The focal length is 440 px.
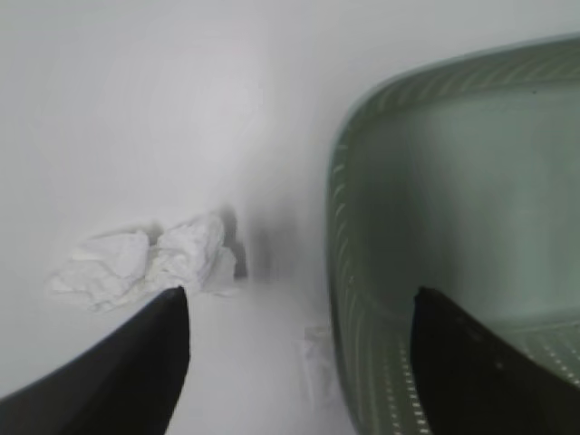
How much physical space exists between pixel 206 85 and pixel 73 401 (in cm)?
17.7

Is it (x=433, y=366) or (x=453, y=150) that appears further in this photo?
(x=453, y=150)

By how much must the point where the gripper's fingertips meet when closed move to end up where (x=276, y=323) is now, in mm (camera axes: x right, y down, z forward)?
(-11, 32, 124)

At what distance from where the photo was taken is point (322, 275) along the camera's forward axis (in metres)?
0.239

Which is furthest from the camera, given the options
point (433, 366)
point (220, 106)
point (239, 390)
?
point (239, 390)

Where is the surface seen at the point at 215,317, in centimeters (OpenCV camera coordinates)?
(-4.2, 6.2, 24.4)

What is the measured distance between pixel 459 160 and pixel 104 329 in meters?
0.209

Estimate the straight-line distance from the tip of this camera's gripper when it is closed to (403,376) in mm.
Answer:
119

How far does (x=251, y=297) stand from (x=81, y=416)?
178 mm

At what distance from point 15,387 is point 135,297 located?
96 mm

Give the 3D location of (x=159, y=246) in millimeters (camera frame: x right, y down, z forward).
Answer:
(-69, 21, 229)

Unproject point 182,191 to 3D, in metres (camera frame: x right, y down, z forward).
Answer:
(-0.057, -0.007, 0.232)

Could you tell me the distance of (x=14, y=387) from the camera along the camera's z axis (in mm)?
251

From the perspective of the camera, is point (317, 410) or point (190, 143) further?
point (317, 410)

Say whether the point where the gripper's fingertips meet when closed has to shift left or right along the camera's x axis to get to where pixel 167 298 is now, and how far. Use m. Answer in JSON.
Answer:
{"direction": "left", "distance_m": 0.033}

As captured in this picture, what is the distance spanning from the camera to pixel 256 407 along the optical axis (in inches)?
9.95

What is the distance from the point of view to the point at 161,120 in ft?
0.739

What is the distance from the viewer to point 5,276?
0.240 meters

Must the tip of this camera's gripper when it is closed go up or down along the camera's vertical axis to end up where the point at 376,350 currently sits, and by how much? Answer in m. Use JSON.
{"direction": "down", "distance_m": 0.042}

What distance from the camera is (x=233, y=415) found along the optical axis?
9.99 inches

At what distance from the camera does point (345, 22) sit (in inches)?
8.53

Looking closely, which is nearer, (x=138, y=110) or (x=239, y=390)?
(x=138, y=110)

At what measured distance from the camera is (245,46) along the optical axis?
219mm

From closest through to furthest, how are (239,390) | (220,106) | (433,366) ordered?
(433,366), (220,106), (239,390)

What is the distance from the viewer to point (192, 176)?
9.07 inches

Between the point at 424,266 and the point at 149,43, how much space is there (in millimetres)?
181

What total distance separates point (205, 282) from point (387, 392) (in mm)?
98
